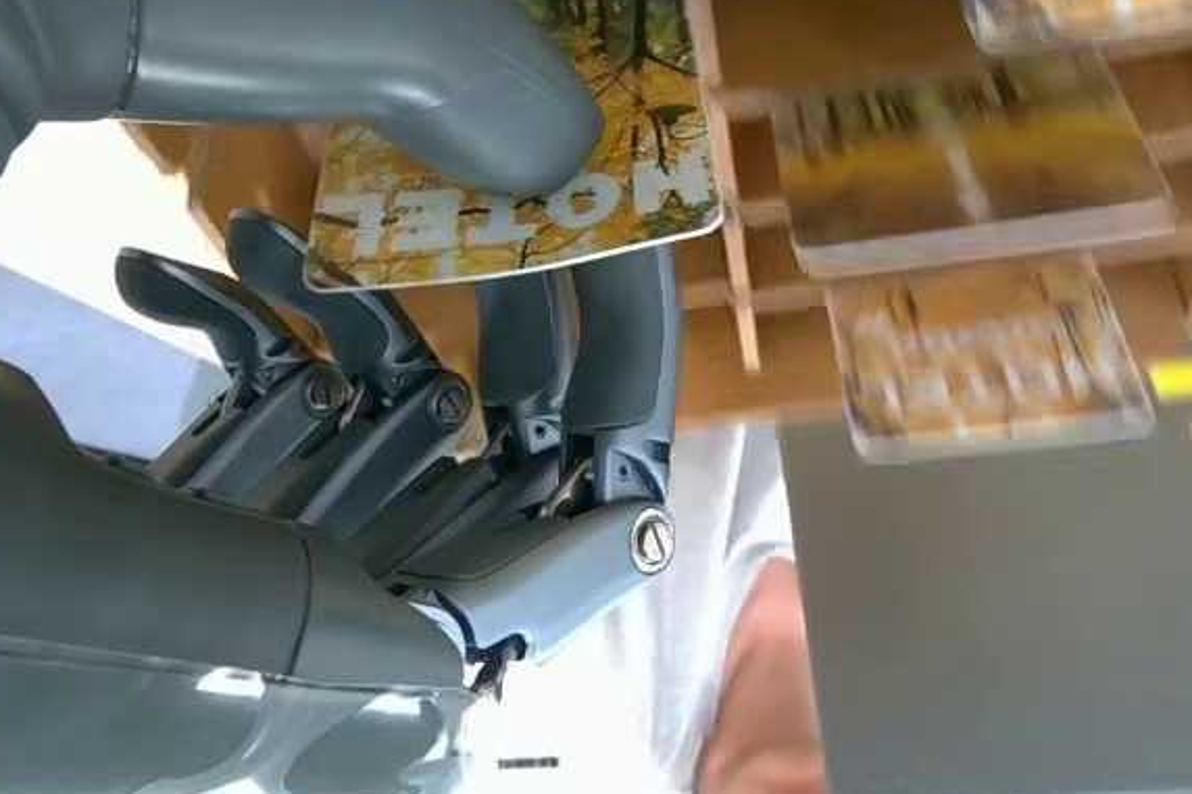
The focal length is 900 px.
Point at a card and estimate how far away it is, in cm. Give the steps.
Pixel: (986, 365)
Edges: (843, 374), (1125, 344)
Size in pixels = sqrt((1125 - 843)^2 + (374 - 344)^2) = 284 px
Actual size ≈ 4.8 cm
Distance = focal length * actual size / size in pixels = 900 * 4.8 / 284 = 15.2 cm
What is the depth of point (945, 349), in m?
0.162
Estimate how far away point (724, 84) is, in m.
0.144
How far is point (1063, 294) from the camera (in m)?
0.163
